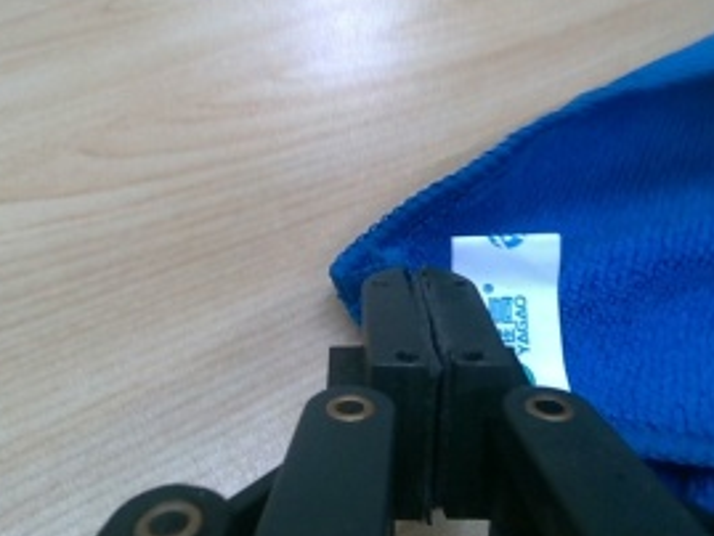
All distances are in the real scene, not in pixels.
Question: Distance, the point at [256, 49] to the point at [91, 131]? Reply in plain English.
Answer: As the crow flies, the point at [256, 49] to the point at [91, 131] is 0.051 metres.

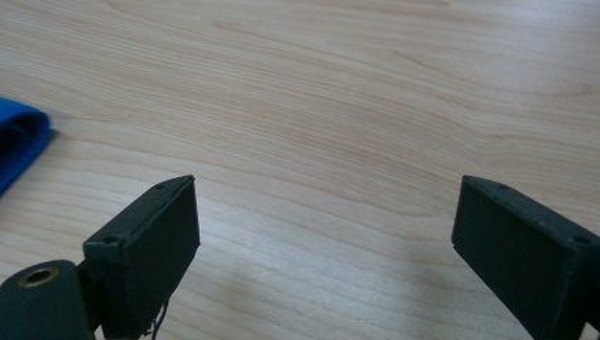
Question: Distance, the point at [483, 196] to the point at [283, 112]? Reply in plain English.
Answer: As the crow flies, the point at [483, 196] to the point at [283, 112] is 0.103 metres.

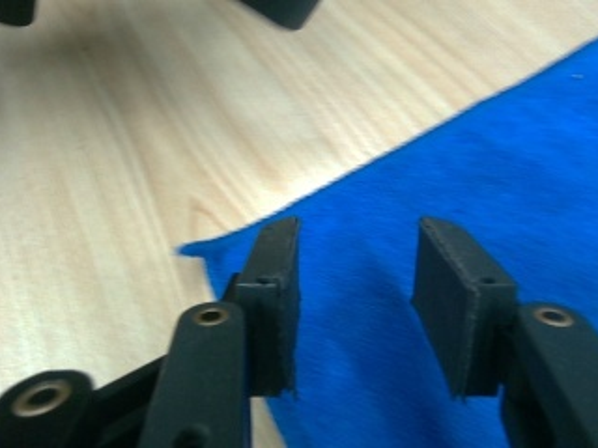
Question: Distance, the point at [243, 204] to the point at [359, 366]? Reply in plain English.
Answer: As the crow flies, the point at [243, 204] to the point at [359, 366] is 0.071 metres.

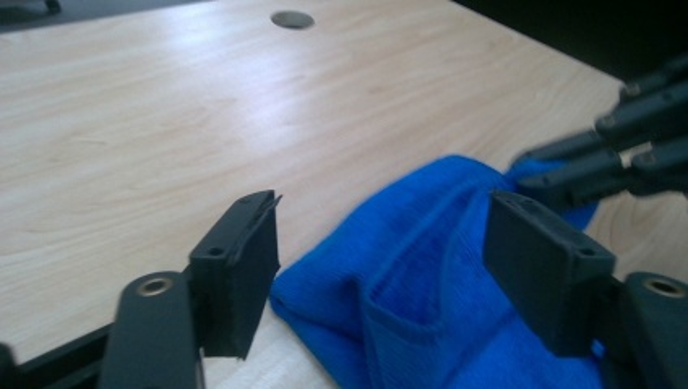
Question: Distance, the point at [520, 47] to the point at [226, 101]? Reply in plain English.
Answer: As the crow flies, the point at [520, 47] to the point at [226, 101] is 0.364 metres.

